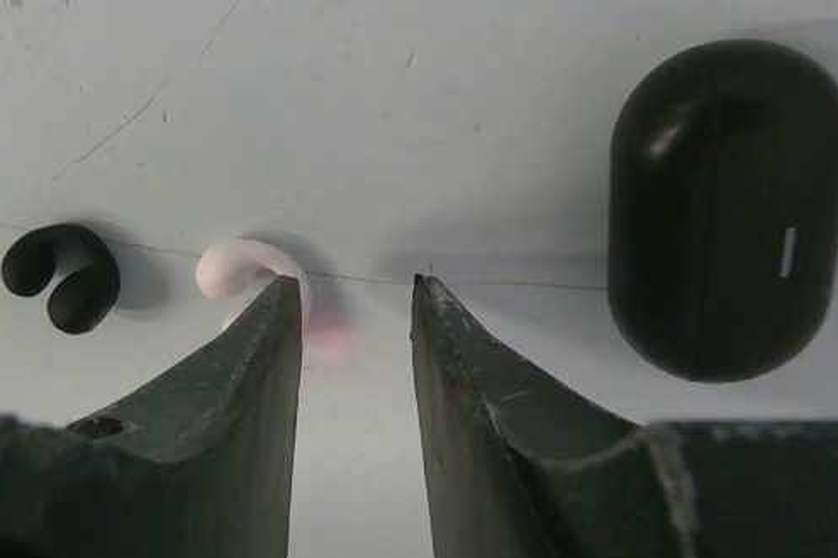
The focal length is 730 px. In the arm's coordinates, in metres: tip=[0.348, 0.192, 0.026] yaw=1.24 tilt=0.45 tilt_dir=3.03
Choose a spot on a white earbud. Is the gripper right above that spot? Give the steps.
White earbud: pixel (233, 258)
Spot straight below the gripper: (361, 255)
Gap right in the picture ≈ -0.029 m
Gap up in the picture ≈ -0.002 m
Picture right, in the arm's axes = (cos(yaw), sin(yaw)) = (cos(1.24), sin(1.24)) = (0.325, 0.946)
Picture up, in the arm's axes = (-sin(yaw), cos(yaw)) = (-0.946, 0.325)
Move = gap right * picture right + gap up * picture up = -0.029 * (0.325, 0.946) + (-0.002) * (-0.946, 0.325) = (-0.008, -0.028) m
Goal = tip + move = (0.348, 0.192) + (-0.008, -0.028) = (0.340, 0.164) m
Length of the move = sqrt((-0.008)^2 + (-0.028)^2) = 0.029 m
Lined up (within 0.02 m)? 0.029 >= 0.02, so no
